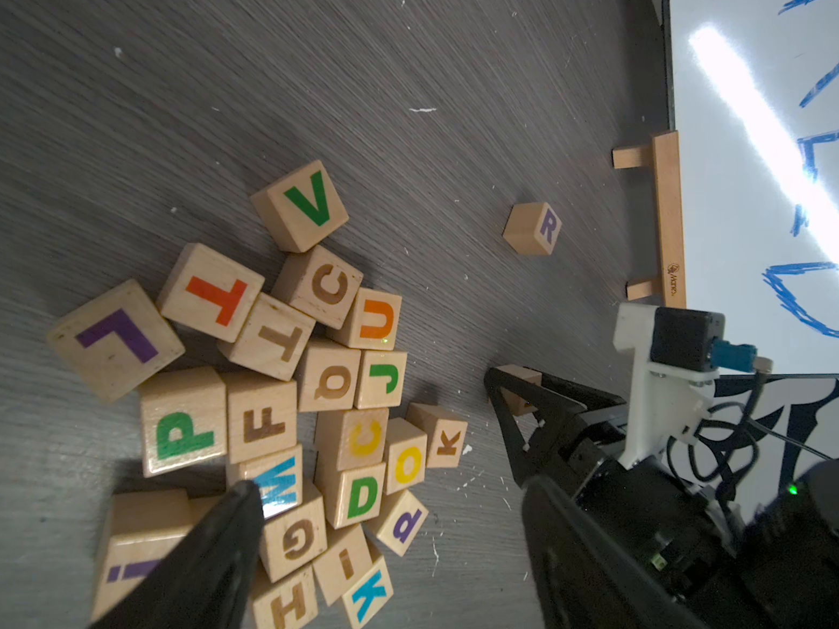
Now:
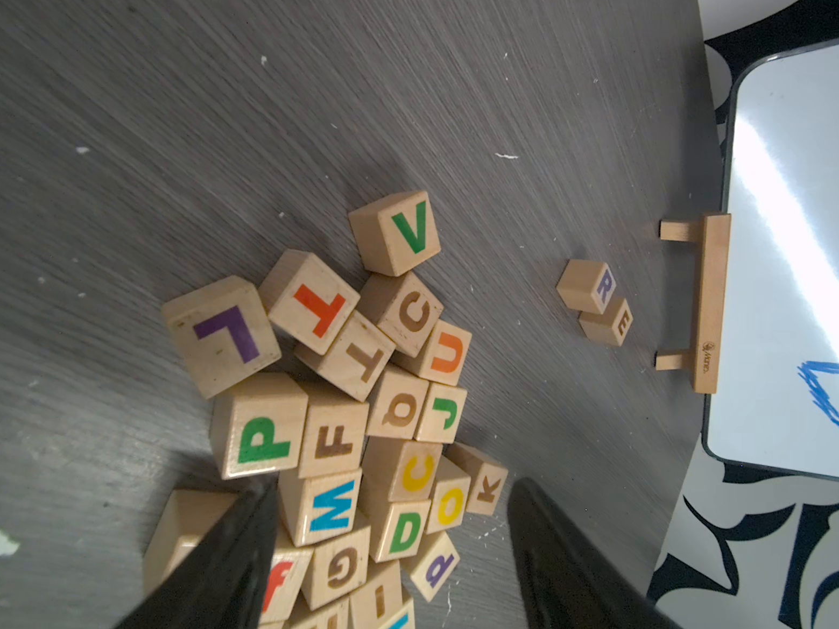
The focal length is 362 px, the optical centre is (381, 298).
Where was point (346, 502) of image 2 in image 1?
[290, 478]
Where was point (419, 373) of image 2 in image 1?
[348, 344]
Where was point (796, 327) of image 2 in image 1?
[757, 233]
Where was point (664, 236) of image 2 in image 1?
[618, 165]
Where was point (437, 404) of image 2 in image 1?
[374, 370]
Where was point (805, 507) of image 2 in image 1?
[793, 407]
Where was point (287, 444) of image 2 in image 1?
[210, 434]
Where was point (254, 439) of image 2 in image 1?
[171, 434]
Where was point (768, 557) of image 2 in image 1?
[765, 457]
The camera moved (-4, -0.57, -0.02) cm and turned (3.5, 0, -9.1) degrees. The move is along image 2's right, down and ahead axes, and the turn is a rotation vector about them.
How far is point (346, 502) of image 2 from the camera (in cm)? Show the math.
In image 1: (290, 478)
Lens distortion: small, but non-square pixels can throw off triangulation
Depth by eye ≈ 16.4 cm
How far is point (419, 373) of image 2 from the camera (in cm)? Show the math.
In image 1: (348, 344)
Lens distortion: small
Corrected for the turn = (348, 344) rotated by (-3.5, 0, 9.1) degrees = (339, 361)
Disparity in x = 339 − 419 = -80 px
Pixels from centre = 339 − 381 = -42 px
Depth = (focal length × move right − pixels from centre × move ahead) ÷ disparity = (362 × (-4) − (-42) × (-0.02)) ÷ (-80) = (-1448 − 0.84) ÷ (-80) = -1448.84 ÷ (-80) = 18.1 cm
